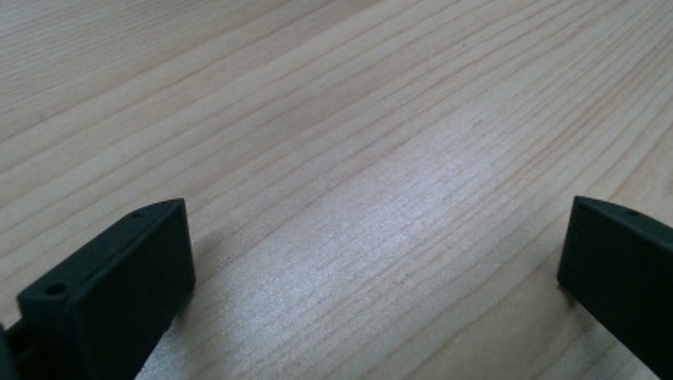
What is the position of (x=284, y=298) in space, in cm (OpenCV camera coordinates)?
(-1.8, 3.7, 13.1)

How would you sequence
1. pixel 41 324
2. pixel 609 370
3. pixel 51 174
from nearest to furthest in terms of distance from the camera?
pixel 41 324 < pixel 609 370 < pixel 51 174

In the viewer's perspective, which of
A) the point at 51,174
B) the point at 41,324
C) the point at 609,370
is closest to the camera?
the point at 41,324

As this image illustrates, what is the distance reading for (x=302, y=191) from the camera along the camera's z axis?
0.149 metres

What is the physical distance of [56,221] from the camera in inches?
5.64

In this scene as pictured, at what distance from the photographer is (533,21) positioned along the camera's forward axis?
0.634 feet

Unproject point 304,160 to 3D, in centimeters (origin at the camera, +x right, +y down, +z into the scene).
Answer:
(-1.3, -1.2, 15.6)

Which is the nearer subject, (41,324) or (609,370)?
(41,324)

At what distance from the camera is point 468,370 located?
0.121m

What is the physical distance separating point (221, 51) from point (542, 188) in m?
0.156

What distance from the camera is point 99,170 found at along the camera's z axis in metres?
0.153

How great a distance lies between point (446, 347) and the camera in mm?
124

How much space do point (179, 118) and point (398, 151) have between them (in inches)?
3.76

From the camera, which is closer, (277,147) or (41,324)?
(41,324)

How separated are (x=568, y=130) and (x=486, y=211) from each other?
0.187 ft

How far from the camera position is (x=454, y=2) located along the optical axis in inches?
7.86

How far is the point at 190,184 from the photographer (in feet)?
0.494

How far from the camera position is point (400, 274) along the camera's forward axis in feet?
0.442

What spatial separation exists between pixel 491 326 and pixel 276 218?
3.32 inches

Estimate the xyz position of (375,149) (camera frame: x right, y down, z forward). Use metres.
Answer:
(0.016, -0.017, 0.158)

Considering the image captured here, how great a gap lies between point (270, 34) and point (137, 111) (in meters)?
0.073

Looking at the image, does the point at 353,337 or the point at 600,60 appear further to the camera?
the point at 600,60

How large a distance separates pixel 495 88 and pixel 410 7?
0.210 ft
